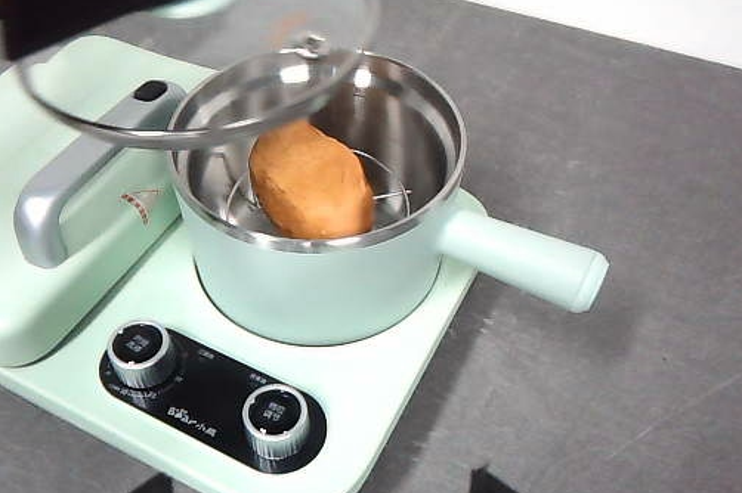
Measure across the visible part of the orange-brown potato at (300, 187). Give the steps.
True span ≈ 5.6 cm
Edges: (260, 204), (359, 164)
Span in pixels = √((359 − 260)² + (204 − 164)²) = 107 px
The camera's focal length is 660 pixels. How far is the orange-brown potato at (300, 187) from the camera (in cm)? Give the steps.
Depth = focal length × true span ÷ span in pixels = 660 × 5.6 ÷ 107 = 34.5 cm
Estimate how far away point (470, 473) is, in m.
0.394
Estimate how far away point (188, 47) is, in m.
0.657
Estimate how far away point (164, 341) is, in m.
0.358
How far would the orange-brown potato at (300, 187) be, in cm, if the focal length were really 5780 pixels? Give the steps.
Depth = focal length × true span ÷ span in pixels = 5780 × 5.6 ÷ 107 = 302.5 cm
